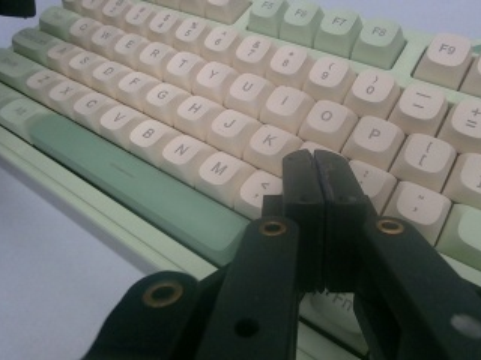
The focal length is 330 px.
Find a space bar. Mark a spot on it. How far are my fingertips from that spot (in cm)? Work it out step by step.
Where the fingertips would meet: at (313, 198), depth ~ 11.2 cm
Space bar: at (205, 227), depth ~ 10.8 cm
Forward = object depth - fingertip depth = 10.8 - 11.2 = -0.4 cm
Right of the fingertips ~ -3.6 cm
Down from the fingertips ~ 0.9 cm
Distance = sqrt(forward**2 + right**2 + down**2) = sqrt((-0.4)**2 + (-3.6)**2 + 0.9**2) = 3.7 cm
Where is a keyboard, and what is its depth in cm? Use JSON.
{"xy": [149, 101], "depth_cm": 14.1}
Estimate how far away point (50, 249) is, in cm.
14.1
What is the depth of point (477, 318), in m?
0.05
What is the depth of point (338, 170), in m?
0.09
